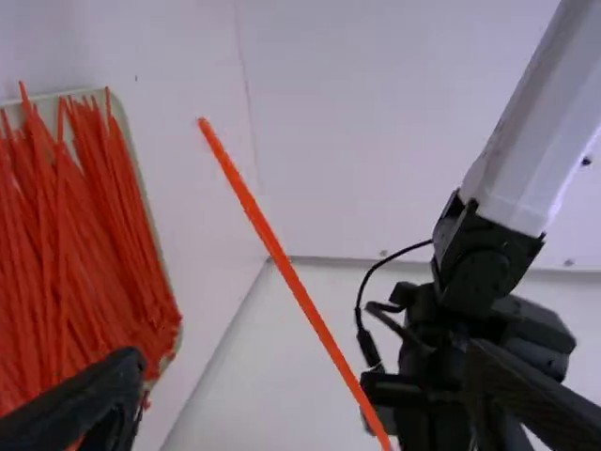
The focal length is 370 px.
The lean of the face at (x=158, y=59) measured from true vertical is 90°.
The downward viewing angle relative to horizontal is 12°.
